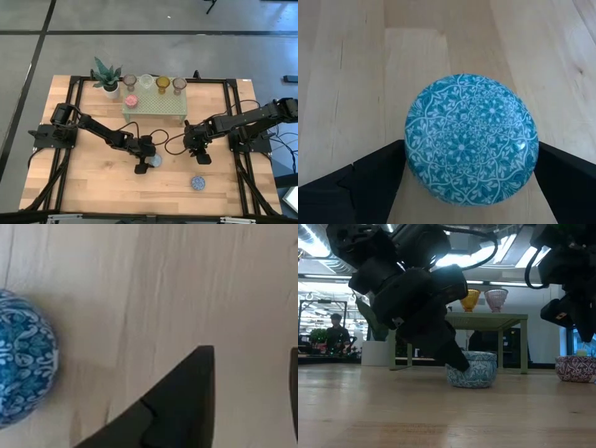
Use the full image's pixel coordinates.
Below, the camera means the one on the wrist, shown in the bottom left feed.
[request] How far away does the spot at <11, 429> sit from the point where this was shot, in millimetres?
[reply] 214 millimetres.
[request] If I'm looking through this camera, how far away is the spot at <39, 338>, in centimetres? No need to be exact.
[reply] 18 centimetres.
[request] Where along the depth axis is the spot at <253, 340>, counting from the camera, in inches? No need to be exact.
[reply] 6 inches.
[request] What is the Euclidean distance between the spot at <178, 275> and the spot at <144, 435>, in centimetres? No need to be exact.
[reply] 11 centimetres.
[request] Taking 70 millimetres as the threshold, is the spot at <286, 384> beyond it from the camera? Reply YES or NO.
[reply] YES.
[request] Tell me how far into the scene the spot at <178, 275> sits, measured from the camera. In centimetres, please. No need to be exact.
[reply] 17 centimetres.
